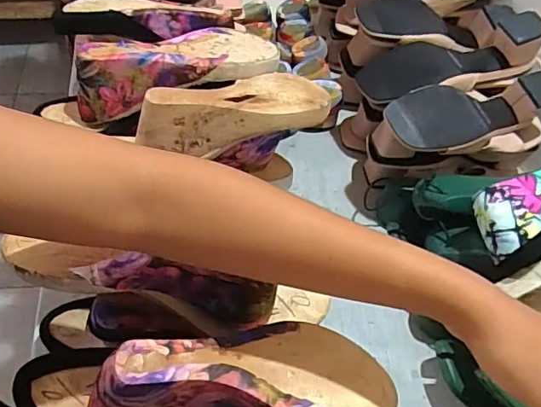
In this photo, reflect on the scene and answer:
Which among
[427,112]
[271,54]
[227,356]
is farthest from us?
[427,112]

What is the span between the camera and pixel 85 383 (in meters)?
0.415

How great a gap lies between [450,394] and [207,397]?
1.115ft

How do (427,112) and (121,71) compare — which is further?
(427,112)

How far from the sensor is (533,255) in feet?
1.647

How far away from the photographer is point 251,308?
0.432 metres

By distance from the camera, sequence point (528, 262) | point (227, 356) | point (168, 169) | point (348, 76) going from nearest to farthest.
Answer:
point (168, 169) < point (227, 356) < point (528, 262) < point (348, 76)

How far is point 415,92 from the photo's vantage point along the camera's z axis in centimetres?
65.2

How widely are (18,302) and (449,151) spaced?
3.924 ft

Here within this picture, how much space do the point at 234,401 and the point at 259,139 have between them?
0.943ft

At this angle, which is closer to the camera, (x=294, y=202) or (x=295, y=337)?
(x=294, y=202)

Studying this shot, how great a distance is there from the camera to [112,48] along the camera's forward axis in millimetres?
537

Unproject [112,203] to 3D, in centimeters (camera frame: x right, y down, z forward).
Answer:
(-9.4, 0.0, 28.6)

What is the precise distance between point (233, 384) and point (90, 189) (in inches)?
6.78

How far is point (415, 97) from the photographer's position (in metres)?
0.651

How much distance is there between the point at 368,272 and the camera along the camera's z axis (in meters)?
0.313

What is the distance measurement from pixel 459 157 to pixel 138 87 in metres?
0.452

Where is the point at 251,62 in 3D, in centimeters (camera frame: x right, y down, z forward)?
(-2.2, -15.6, 54.4)

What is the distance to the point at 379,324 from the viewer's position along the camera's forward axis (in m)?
0.639

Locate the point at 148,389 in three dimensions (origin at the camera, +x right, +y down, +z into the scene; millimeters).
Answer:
(-85, 129, 344)

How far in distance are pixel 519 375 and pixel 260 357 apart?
0.162m

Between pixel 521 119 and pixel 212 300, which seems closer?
pixel 212 300

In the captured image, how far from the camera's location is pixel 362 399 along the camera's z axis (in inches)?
14.58
